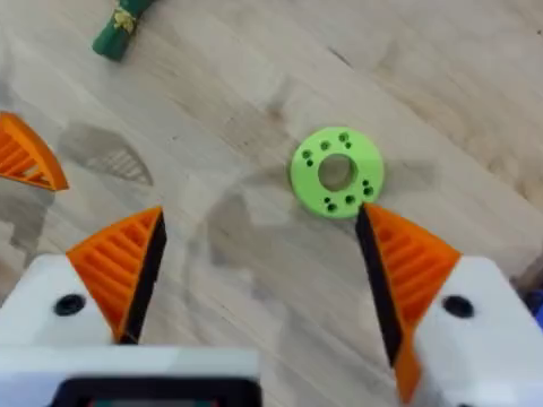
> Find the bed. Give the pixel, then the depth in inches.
I can't see the bed here.
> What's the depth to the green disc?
The distance between the camera and the green disc comes out to 16.5 inches.
